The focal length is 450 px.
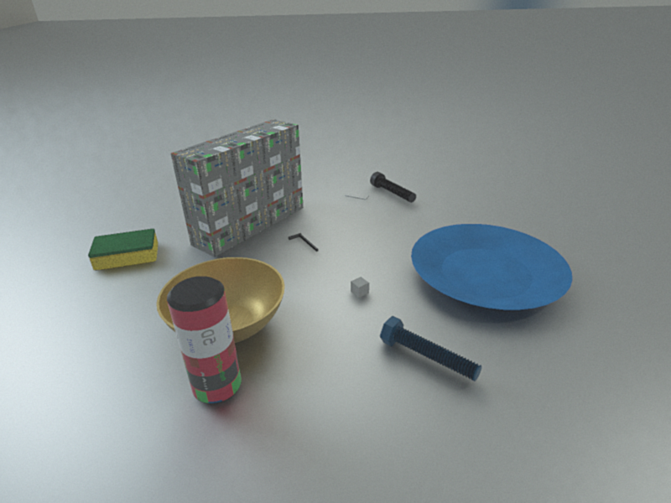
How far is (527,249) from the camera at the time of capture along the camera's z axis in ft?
2.293

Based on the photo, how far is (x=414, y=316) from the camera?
59.0 cm

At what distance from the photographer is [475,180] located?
959 millimetres

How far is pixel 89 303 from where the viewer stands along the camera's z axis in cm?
62.3

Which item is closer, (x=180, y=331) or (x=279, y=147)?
(x=180, y=331)

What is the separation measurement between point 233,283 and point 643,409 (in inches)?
19.72

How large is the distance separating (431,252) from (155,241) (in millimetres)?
445

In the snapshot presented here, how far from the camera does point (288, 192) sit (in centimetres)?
81.2

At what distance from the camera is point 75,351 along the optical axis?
54.4 centimetres

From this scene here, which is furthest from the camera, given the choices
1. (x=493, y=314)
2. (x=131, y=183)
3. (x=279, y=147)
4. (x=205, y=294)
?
(x=131, y=183)

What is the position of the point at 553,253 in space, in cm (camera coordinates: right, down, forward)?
(32.8, 0.3, 67.2)

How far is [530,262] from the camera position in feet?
2.227

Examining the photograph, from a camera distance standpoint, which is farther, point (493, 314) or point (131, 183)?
point (131, 183)

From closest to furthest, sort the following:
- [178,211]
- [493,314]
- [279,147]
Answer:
[493,314], [279,147], [178,211]

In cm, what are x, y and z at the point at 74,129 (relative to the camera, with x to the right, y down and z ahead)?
(-76.9, -35.9, 131.7)

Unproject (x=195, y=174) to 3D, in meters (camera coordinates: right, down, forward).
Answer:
(-0.202, -0.111, 0.647)

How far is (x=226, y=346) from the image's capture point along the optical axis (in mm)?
445

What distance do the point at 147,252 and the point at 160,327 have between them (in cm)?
16.6

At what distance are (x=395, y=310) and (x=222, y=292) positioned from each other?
0.852 feet

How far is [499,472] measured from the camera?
16.01 inches

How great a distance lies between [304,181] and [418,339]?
54.2 centimetres

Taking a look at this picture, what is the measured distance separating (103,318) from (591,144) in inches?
45.71

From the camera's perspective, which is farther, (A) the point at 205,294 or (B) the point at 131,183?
(B) the point at 131,183
